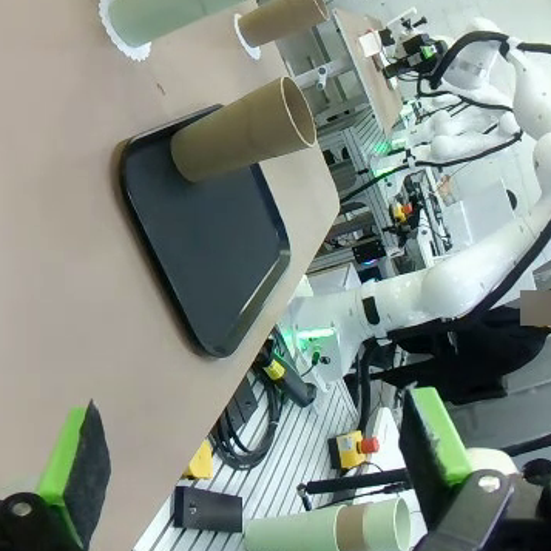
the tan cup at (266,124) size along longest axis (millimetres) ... 172
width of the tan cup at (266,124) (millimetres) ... 72
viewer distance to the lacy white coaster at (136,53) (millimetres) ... 662
